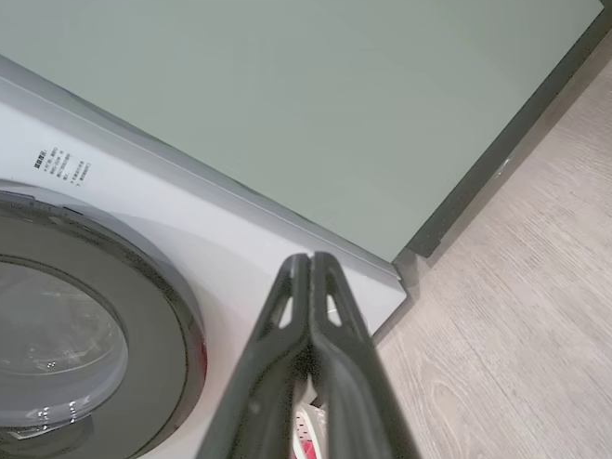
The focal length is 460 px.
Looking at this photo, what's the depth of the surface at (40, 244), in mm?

492

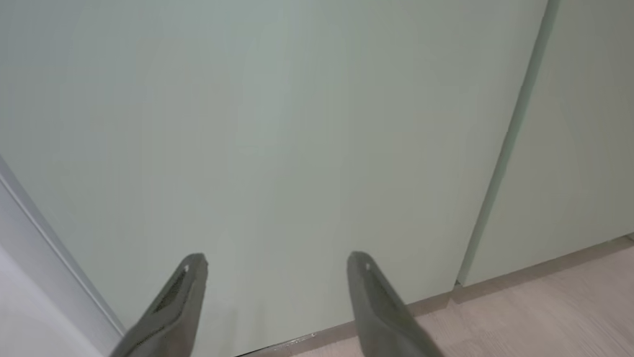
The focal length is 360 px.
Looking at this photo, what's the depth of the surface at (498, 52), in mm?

322

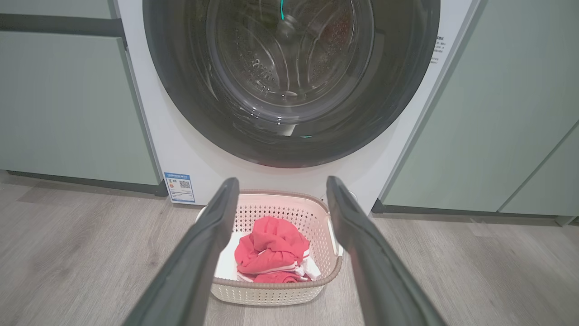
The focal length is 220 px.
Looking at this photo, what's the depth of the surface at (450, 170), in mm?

612

